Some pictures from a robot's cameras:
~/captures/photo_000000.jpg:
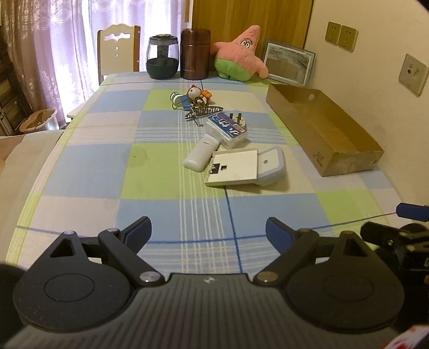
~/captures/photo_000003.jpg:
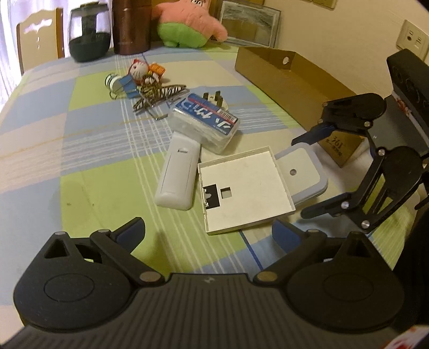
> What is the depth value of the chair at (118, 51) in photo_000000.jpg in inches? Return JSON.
{"value_in": 43.7}
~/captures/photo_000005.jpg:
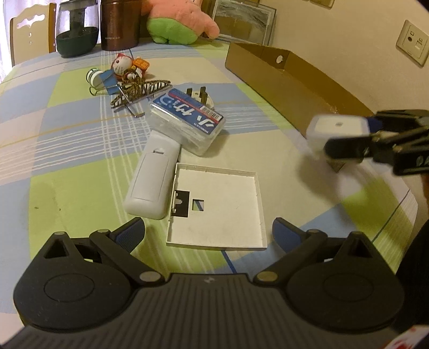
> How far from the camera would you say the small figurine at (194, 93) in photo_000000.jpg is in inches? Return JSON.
{"value_in": 20.9}
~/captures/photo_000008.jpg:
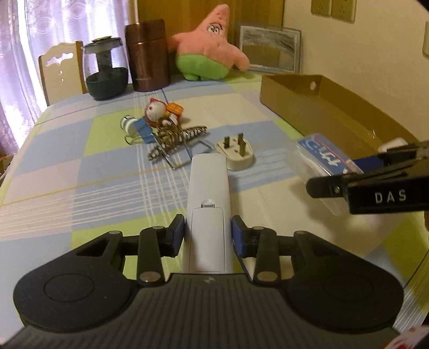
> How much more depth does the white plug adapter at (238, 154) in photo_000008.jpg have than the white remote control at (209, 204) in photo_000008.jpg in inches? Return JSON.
{"value_in": 3.9}
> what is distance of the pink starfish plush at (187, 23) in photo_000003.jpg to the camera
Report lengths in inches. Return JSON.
{"value_in": 16.9}
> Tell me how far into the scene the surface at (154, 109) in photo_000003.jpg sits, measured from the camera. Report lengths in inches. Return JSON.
{"value_in": 11.9}
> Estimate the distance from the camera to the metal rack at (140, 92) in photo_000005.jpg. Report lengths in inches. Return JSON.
{"value_in": 11.1}
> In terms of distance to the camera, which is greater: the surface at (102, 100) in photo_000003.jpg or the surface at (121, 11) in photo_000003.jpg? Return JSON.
{"value": "surface at (121, 11) in photo_000003.jpg"}
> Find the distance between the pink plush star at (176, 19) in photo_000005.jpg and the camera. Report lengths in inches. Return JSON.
{"value_in": 15.8}
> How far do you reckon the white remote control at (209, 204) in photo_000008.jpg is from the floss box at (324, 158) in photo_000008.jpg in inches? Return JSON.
{"value_in": 4.5}
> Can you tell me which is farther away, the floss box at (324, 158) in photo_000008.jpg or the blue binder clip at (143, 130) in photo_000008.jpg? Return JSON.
{"value": "blue binder clip"}
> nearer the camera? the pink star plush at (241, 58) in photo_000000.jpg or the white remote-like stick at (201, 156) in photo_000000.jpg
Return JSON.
{"value": "white remote-like stick"}
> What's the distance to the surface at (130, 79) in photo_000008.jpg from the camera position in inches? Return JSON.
{"value_in": 20.7}
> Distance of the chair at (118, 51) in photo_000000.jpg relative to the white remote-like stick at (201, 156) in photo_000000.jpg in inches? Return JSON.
{"value_in": 49.1}
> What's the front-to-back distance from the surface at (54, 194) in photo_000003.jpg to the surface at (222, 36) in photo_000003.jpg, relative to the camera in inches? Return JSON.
{"value_in": 12.5}
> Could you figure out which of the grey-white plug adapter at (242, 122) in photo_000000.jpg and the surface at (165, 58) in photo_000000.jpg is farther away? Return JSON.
{"value": "surface at (165, 58) in photo_000000.jpg"}
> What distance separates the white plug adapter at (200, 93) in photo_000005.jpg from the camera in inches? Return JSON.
{"value_in": 10.7}
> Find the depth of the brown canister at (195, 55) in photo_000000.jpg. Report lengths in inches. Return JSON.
{"value_in": 24.8}
